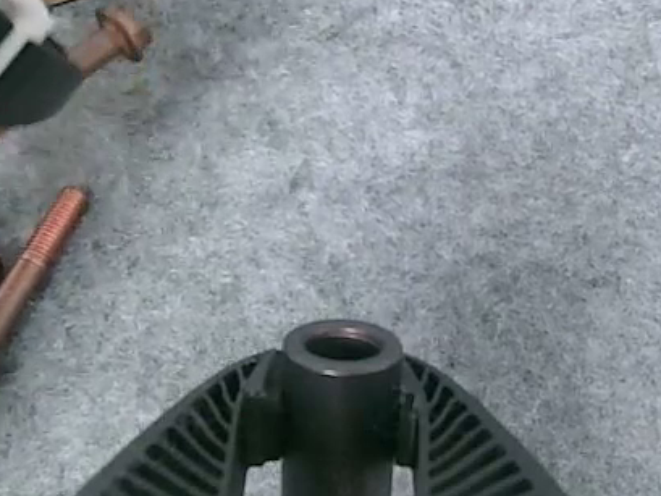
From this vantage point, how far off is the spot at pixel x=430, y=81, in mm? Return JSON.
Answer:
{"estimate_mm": 277}
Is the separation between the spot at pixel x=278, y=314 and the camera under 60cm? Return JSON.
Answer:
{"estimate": true}
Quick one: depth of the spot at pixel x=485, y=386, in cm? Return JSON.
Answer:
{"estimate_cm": 23.2}
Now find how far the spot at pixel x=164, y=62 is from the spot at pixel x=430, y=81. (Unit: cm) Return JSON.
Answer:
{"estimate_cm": 10.2}
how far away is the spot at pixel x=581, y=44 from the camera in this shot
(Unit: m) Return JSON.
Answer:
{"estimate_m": 0.281}
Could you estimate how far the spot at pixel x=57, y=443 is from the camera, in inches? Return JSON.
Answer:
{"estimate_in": 9.1}
